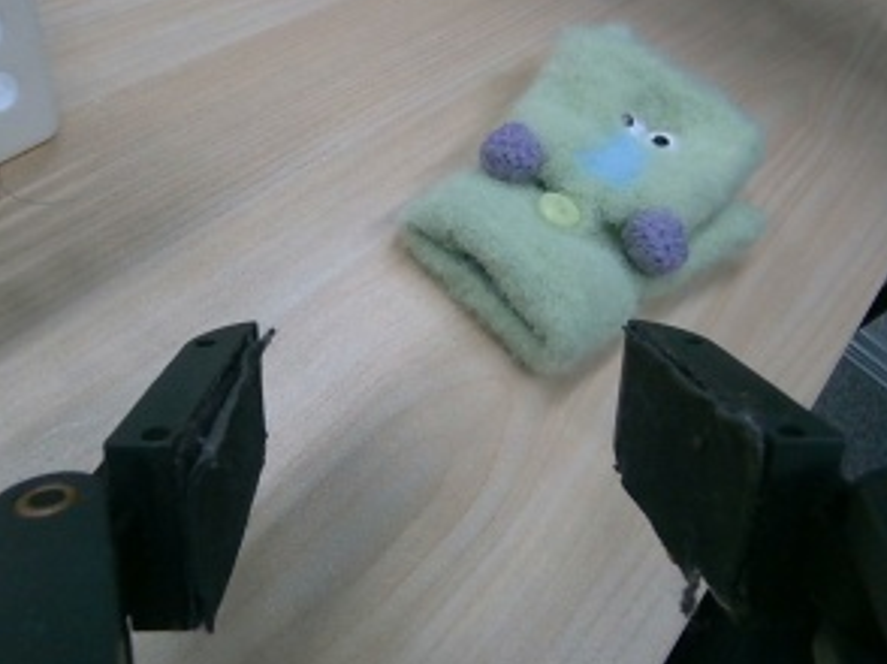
Prompt: Should someone behind the camera, looking the same way, grab the purple bobble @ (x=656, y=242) with their left or right hand to avoid reaching across their body?
Response: right

Prompt: If the purple bobble swapped spots with whatever lies at the centre of the frame, would the centre item head right or left?
Response: right

